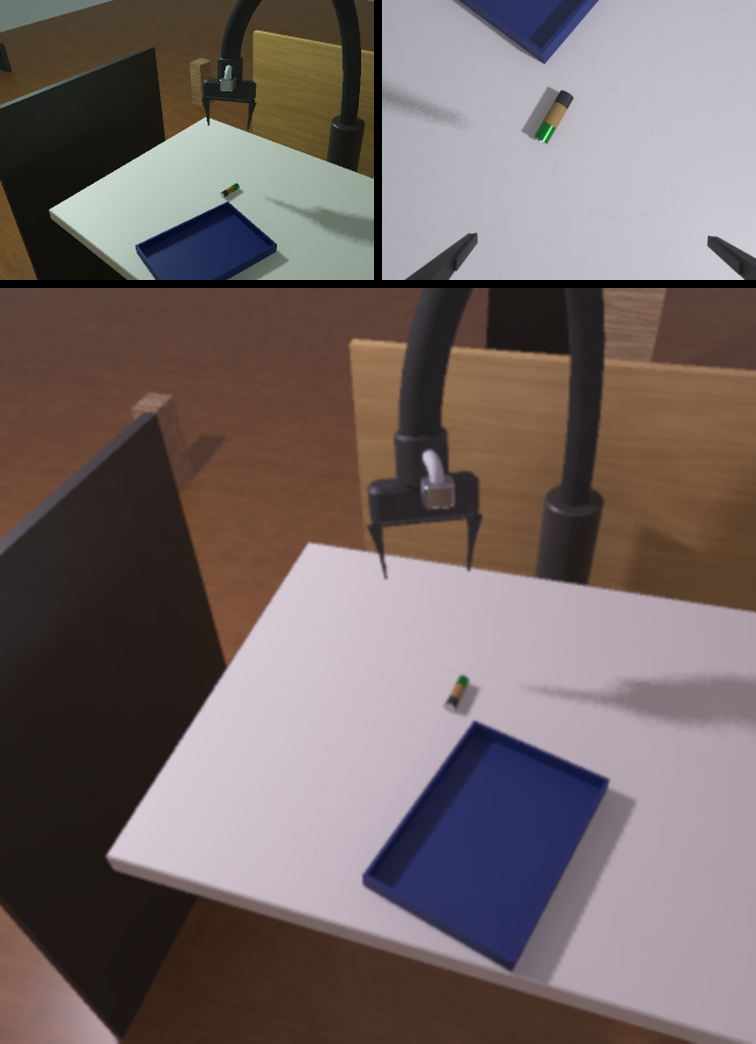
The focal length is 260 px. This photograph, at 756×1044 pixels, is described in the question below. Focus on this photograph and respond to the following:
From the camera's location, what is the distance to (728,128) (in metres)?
0.238

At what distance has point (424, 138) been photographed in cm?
23.9

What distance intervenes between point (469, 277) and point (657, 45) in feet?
0.903

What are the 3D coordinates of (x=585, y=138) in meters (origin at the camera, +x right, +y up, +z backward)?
(0.016, 0.001, -0.238)

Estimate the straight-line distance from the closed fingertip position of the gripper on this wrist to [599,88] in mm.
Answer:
169

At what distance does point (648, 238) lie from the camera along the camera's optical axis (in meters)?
0.224

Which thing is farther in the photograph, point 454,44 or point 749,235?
point 454,44

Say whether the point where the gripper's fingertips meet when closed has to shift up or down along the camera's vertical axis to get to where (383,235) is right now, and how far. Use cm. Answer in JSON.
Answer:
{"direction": "down", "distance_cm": 4.5}

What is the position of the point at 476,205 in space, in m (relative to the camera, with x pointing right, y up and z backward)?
(-0.084, -0.059, -0.230)

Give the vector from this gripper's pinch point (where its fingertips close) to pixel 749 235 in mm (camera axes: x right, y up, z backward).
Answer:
(149, -44, -120)

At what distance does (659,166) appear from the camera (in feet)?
0.765

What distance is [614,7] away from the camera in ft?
0.846

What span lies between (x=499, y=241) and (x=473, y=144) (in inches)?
3.56

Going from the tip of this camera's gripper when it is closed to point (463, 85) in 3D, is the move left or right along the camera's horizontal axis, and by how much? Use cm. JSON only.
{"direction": "left", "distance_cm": 11.2}

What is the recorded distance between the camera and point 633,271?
22.0 centimetres

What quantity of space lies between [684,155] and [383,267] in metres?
0.285

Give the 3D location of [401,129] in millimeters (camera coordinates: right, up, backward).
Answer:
(-158, 10, -241)

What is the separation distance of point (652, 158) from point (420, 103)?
225 millimetres

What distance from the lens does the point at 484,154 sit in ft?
0.776

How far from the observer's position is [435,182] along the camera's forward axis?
233mm

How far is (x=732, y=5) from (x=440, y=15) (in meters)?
0.294

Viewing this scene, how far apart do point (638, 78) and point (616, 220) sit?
0.134m

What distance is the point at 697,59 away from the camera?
0.249 meters
